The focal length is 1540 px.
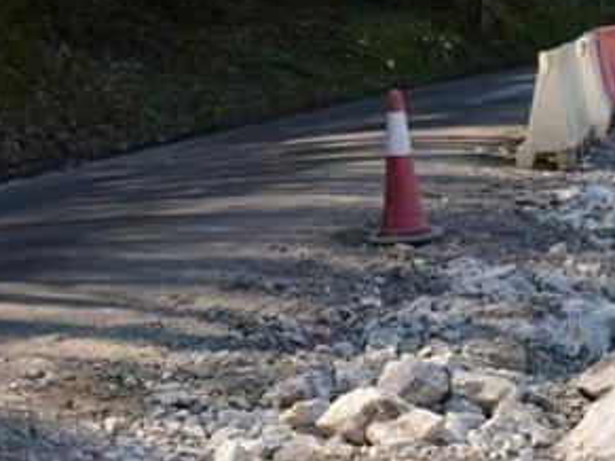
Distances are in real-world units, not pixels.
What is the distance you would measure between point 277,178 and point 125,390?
5.95 m

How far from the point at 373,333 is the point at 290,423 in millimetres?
1236

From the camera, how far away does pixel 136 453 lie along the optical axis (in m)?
5.28

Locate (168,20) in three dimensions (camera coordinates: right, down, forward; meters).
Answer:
(-1.94, -2.94, 21.89)

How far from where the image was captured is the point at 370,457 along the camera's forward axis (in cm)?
505

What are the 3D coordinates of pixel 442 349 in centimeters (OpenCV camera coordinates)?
(55, 49, 626)

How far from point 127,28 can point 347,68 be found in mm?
3589

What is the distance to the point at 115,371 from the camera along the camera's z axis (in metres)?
6.29

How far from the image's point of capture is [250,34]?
22842 mm

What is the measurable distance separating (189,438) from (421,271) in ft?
9.16

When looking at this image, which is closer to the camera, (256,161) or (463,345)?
(463,345)

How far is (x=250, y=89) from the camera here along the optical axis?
797 inches

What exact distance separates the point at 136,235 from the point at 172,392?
3.62 m

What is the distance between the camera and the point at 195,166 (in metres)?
13.3

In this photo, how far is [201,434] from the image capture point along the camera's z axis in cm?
549

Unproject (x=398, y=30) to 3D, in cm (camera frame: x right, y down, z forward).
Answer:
(149, -325, 2517)

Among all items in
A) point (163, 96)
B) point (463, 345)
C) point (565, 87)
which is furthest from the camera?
point (163, 96)

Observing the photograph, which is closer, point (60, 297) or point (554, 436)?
point (554, 436)

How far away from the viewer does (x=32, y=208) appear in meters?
11.3

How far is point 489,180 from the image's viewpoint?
35.7 ft

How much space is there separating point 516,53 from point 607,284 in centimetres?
1977

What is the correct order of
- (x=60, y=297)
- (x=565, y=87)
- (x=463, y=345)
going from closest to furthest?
(x=463, y=345)
(x=60, y=297)
(x=565, y=87)
